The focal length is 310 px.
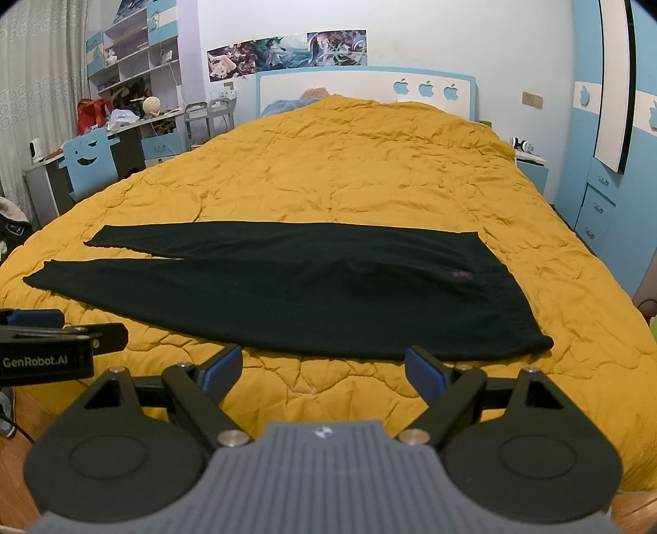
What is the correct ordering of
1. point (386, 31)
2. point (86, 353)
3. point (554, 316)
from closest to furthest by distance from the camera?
point (86, 353), point (554, 316), point (386, 31)

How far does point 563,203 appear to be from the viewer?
67.33 inches

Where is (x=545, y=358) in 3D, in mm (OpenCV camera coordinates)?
(252, 95, 277)

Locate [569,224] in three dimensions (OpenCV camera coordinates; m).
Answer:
(1.726, -0.363, 1.654)

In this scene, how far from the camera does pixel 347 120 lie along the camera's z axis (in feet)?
4.834

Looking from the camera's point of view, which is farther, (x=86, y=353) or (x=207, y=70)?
(x=207, y=70)

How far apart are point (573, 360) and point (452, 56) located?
2075 mm

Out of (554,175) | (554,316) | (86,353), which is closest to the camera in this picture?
(86,353)

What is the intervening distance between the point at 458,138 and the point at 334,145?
630mm

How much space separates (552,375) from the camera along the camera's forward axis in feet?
0.843

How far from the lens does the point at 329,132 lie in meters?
1.407

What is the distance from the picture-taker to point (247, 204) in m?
0.743

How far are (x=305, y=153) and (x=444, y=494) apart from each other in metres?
1.267

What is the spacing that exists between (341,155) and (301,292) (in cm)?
88.0

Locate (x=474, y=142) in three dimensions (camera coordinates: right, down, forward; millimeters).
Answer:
(730, -659, 1284)

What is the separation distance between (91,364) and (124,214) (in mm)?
661

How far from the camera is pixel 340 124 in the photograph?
1.457 m

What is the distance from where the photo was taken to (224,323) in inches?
13.31

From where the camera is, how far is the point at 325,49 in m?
1.692

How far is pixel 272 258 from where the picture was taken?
1.645 feet

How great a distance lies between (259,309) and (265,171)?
0.742 metres

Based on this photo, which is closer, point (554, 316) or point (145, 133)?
point (554, 316)

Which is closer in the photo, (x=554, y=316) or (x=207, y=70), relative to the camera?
(x=554, y=316)
